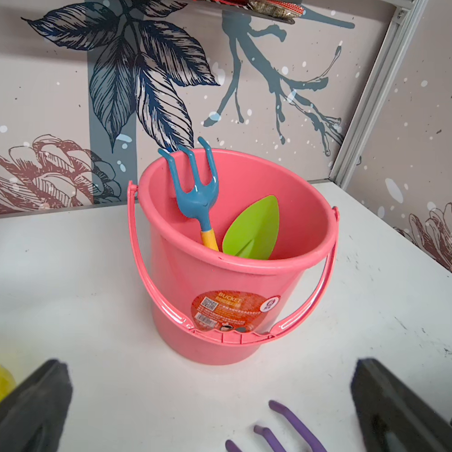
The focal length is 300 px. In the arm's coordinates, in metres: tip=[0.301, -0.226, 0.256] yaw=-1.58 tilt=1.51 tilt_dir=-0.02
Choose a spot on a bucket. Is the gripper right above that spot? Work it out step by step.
Bucket: at (198, 279)
Where the gripper would land: below the picture
Gap right in the picture ≈ 0.006 m
Gap up in the picture ≈ 0.139 m
Picture right, in the arm's axes = (cos(yaw), sin(yaw)) = (cos(-1.58), sin(-1.58)) = (-0.009, -1.000)
Picture up, in the arm's axes = (-sin(yaw), cos(yaw)) = (1.000, -0.009)
Move = gap right × picture right + gap up × picture up = 0.006 × (-0.009, -1.000) + 0.139 × (1.000, -0.009) = (0.139, -0.007) m
Target = tip + move = (0.301, -0.226) + (0.139, -0.007) = (0.440, -0.233) m
Length of the move = √(0.139² + (-0.007)²) = 0.139 m
Lined up (within 0.02 m)? 0.139 ≥ 0.02, so no
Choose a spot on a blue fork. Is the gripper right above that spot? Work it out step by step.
Blue fork: at (195, 202)
Where the gripper would land: below the picture
Gap right in the picture ≈ -0.002 m
Gap up in the picture ≈ 0.267 m
Picture right, in the arm's axes = (cos(yaw), sin(yaw)) = (cos(-1.58), sin(-1.58)) = (-0.009, -1.000)
Picture up, in the arm's axes = (-sin(yaw), cos(yaw)) = (1.000, -0.009)
Move = gap right × picture right + gap up × picture up = -0.002 × (-0.009, -1.000) + 0.267 × (1.000, -0.009) = (0.267, 0.000) m
Target = tip + move = (0.301, -0.226) + (0.267, 0.000) = (0.568, -0.226) m
Length of the move = √(0.267² + 0.000²) = 0.267 m
Lined up (within 0.02 m)? 0.267 ≥ 0.02, so no
